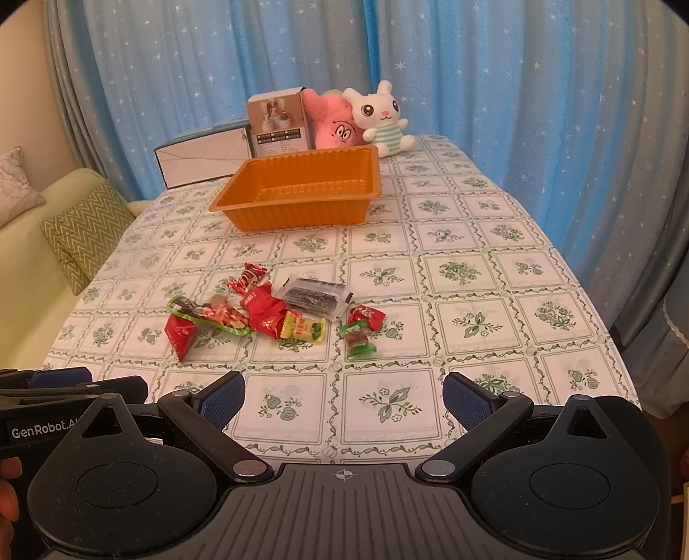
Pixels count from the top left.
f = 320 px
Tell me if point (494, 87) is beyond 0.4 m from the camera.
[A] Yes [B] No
A
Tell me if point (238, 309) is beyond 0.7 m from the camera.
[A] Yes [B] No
B
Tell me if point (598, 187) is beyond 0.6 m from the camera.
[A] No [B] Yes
B
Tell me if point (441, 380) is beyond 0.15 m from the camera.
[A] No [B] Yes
B
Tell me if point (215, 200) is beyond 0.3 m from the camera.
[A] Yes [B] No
A
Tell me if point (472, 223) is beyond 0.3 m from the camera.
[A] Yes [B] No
A
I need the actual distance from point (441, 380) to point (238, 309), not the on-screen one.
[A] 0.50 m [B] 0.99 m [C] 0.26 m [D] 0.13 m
C
